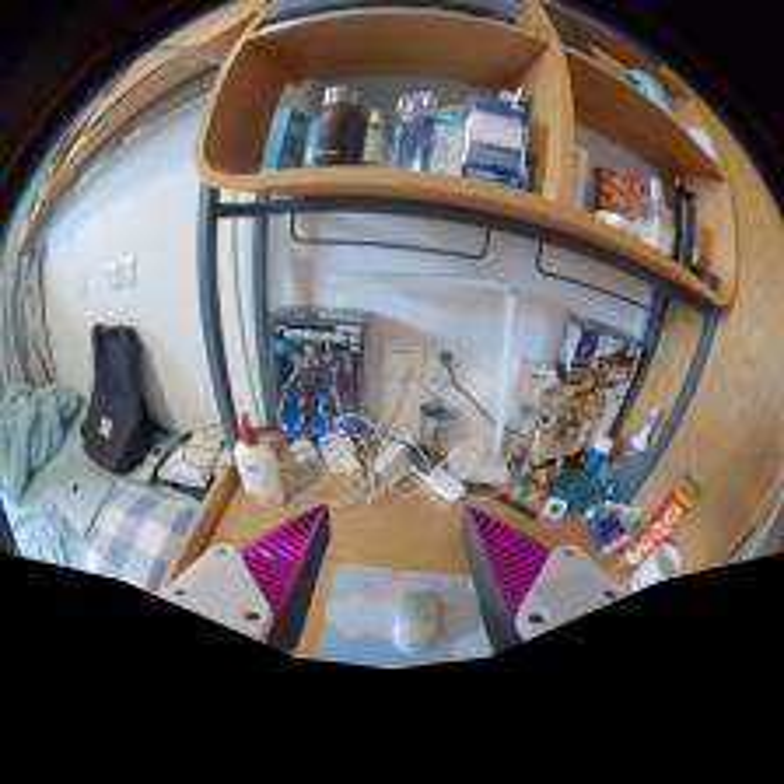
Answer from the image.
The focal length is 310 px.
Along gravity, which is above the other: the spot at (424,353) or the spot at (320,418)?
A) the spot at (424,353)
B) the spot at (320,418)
A) the spot at (424,353)
